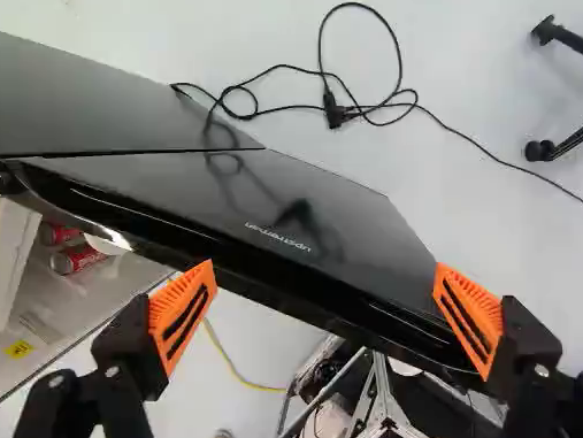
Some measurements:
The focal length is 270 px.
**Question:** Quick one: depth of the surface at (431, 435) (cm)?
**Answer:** The camera is 64.2 cm from the surface at (431, 435).

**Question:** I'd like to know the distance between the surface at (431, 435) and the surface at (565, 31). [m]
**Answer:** Close to 1.164 m.

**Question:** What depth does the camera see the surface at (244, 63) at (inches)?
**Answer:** 37.8 in.

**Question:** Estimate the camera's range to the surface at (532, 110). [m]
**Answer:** Somewhere near 0.814 m.

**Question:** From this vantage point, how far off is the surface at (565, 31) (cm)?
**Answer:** 67.0 cm.

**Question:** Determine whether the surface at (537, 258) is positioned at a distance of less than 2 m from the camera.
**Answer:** yes

